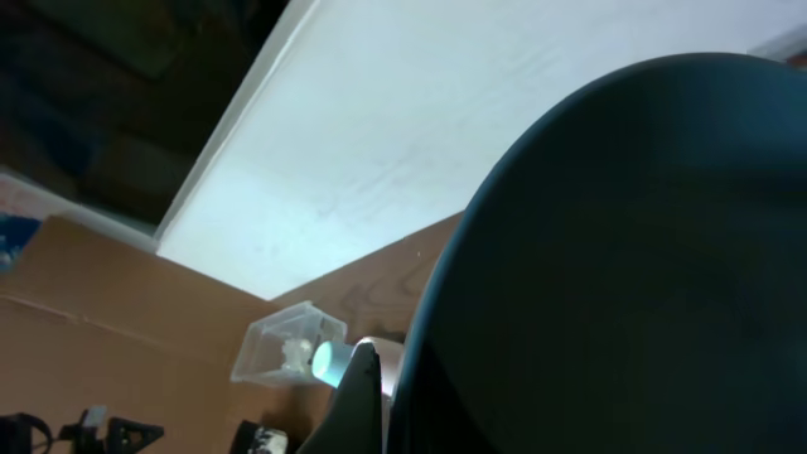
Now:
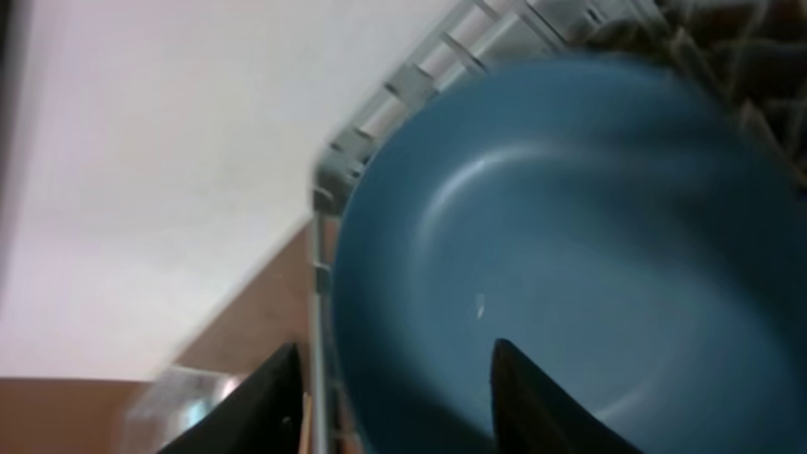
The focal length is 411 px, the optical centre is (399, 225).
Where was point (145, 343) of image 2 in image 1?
[276, 269]
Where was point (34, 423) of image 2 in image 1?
[181, 303]
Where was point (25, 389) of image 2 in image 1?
[181, 274]
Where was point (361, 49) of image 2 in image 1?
[592, 70]
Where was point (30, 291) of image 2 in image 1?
[213, 203]
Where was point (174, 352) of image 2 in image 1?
[295, 284]
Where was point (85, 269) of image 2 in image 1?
[258, 198]
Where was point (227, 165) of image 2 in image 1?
[412, 145]
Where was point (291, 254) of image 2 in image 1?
[436, 238]
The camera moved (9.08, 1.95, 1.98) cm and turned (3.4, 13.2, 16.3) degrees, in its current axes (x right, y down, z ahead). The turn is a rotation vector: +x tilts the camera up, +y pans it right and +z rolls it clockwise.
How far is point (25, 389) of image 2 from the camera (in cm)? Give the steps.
Match in image 1: (181, 274)
Lens distortion: small
Corrected for the turn = (181, 274) rotated by (-3.4, -13.2, -16.3) degrees = (69, 394)
Parallax in x = 69 - 25 = 44 px
Pixels from centre = 69 - 399 = -330 px
Depth = (focal length · move right - pixels from centre · move ahead) / parallax = (411 · 9.08 - (-330) · 1.98) / 44 = (3731.88 - (-653.4)) / 44 = 4385.28 / 44 = 99.7 cm
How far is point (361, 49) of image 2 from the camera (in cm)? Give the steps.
Match in image 1: (592, 70)
Lens distortion: small
Corrected for the turn = (592, 70) rotated by (-3.4, -13.2, -16.3) degrees = (442, 75)
Parallax in x = 442 - 361 = 81 px
Pixels from centre = 442 - 399 = 43 px
Depth = (focal length · move right - pixels from centre · move ahead) / parallax = (411 · 9.08 - 43 · 1.98) / 81 = (3731.88 - 85.14) / 81 = 3646.74 / 81 = 45.0 cm
